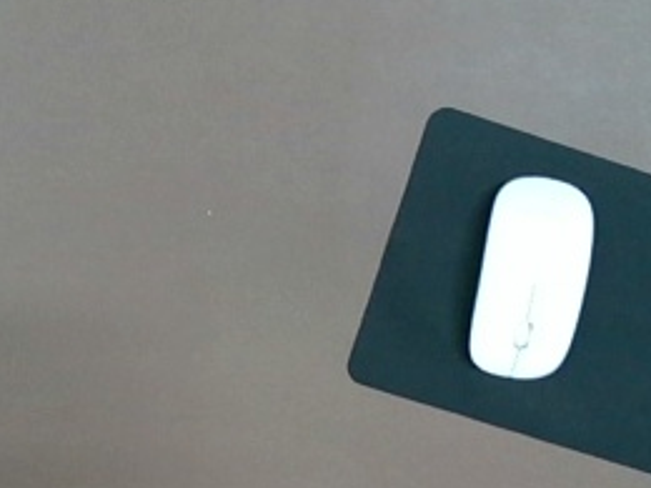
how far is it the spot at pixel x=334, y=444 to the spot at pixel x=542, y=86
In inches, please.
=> about 9.2 inches
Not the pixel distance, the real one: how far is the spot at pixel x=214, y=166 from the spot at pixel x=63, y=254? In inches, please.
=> about 3.9 inches
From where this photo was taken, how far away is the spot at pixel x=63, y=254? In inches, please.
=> about 21.5 inches
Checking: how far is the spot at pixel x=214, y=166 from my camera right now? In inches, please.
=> about 21.6 inches
